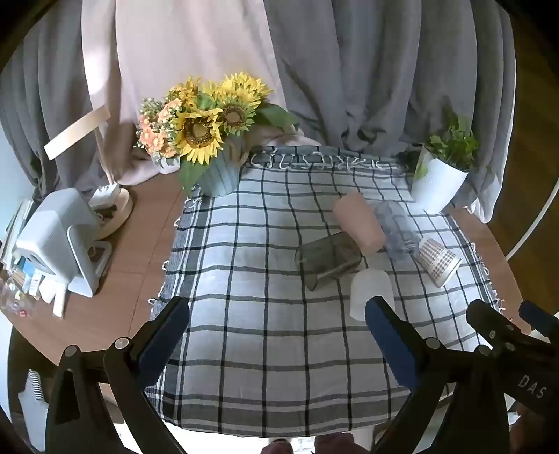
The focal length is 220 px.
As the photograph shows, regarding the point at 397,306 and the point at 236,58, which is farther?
the point at 236,58

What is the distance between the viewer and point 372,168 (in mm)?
556

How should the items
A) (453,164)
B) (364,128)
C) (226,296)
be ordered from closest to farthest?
1. (226,296)
2. (453,164)
3. (364,128)

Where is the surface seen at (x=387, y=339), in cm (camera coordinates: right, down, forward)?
(4.8, 4.4, 7.7)

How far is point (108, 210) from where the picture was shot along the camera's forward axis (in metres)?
0.412

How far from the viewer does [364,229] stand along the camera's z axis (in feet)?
1.143

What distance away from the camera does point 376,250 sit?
367 millimetres

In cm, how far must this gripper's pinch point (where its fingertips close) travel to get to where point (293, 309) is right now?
19.9

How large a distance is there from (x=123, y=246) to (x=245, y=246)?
288 mm

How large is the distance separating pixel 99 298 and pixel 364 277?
486 millimetres

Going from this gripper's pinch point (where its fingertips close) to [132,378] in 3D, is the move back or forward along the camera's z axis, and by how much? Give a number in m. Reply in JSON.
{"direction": "back", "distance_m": 0.084}

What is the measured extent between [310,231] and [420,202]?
0.327 meters

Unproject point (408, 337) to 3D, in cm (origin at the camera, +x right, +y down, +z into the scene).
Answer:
(5.2, 4.0, 6.6)

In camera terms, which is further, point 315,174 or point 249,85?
point 315,174

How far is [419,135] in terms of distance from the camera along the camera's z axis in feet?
1.621

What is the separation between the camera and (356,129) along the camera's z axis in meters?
0.497

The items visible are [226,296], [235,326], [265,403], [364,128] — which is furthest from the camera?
[364,128]

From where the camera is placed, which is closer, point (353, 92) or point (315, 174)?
point (353, 92)

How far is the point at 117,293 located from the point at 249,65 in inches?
21.62

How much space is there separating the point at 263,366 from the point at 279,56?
25.27 inches

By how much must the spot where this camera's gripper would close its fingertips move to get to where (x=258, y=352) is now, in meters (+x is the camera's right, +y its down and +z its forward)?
(-0.026, 0.127, 0.139)

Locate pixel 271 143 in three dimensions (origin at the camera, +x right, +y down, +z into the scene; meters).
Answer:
(-0.014, -0.257, 0.550)

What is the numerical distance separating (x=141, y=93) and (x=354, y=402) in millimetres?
723

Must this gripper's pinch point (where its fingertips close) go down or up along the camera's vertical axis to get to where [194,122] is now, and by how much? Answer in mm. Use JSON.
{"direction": "up", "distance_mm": 215}

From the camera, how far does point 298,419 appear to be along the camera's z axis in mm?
204

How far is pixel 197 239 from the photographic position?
0.399m

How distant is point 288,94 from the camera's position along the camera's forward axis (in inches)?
19.02
